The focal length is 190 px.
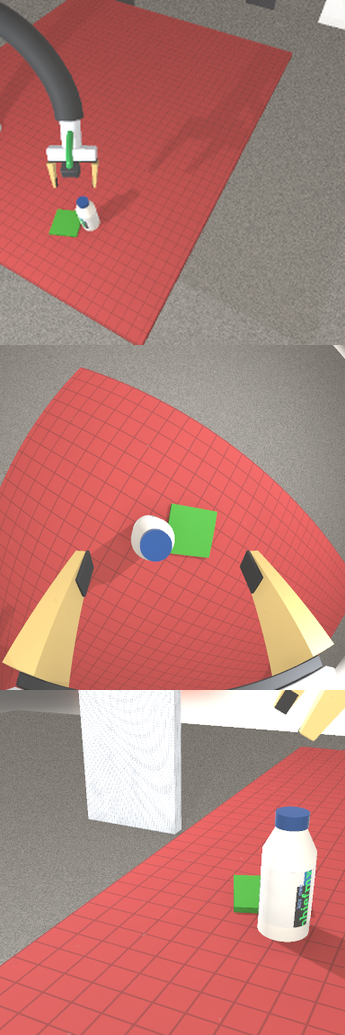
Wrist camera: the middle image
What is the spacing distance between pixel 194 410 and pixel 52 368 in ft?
3.340

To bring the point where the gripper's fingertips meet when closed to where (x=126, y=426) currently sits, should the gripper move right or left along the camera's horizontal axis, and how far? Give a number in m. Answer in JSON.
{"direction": "left", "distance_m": 0.071}

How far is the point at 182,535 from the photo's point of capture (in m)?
0.289

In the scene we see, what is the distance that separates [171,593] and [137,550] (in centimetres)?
14.6

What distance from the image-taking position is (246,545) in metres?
0.320

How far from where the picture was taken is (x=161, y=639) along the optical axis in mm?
299

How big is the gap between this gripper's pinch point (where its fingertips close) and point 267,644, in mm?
64

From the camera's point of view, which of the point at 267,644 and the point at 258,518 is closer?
the point at 267,644

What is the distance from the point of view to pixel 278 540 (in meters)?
0.334

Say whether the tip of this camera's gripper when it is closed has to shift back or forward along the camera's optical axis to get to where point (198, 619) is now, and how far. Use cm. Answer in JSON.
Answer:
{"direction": "forward", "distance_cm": 21.9}

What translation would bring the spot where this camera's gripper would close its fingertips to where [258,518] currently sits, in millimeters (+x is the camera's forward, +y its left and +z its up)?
(230, -162, 20)

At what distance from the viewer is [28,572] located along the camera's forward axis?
24.9 centimetres

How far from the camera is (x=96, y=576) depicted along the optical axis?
0.274 m

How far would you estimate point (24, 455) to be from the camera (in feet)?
0.784

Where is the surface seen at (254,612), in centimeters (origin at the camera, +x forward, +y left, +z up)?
(33.4, -17.7, -19.8)

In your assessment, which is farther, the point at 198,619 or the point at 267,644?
the point at 198,619

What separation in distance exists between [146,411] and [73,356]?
1.235 m

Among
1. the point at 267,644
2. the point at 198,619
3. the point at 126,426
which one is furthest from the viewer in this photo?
the point at 198,619

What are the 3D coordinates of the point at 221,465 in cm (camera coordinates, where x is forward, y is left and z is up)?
(30.4, -8.6, 8.9)

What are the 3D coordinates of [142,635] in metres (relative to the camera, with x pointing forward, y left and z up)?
(0.293, 0.051, -0.220)

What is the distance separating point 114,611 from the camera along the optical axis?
281 millimetres

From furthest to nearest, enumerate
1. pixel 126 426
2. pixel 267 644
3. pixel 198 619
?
1. pixel 198 619
2. pixel 126 426
3. pixel 267 644

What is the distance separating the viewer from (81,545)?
0.876ft

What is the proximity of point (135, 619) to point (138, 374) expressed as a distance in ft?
4.026

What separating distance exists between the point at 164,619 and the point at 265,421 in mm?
1319

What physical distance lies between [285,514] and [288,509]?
13 millimetres
